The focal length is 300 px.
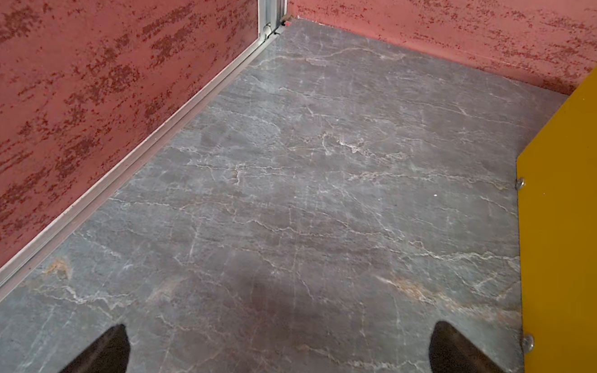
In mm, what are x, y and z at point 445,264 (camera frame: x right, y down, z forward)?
(104, 51, 231)

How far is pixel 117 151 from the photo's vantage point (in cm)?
31.3

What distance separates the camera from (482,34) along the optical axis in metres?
0.39

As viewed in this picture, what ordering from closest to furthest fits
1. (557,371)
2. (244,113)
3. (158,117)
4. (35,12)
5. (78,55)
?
(557,371) < (35,12) < (78,55) < (244,113) < (158,117)

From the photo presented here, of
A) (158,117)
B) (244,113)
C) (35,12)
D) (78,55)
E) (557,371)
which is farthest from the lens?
(158,117)

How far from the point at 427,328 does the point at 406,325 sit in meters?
0.01

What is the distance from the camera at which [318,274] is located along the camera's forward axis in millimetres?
217

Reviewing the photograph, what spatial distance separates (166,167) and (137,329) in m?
0.12

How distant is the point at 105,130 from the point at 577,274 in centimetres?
36.9

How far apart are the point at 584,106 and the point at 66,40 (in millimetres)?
381

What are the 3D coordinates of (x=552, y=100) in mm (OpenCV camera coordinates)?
(286, -92, 361)

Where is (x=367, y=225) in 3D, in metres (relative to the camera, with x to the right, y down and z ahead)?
(0.052, 0.027, 0.244)

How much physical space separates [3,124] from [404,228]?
1.002ft

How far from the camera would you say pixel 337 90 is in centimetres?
34.3

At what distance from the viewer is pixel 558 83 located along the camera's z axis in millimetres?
394

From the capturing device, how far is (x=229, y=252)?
22.0 centimetres

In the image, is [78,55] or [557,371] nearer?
[557,371]

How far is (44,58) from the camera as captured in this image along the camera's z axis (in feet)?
0.69

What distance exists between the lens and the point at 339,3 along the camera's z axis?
0.43 m

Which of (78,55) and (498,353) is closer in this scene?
(498,353)

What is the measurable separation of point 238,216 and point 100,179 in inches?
6.87

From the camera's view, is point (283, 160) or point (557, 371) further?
point (283, 160)

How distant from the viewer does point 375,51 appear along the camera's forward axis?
39.7 centimetres
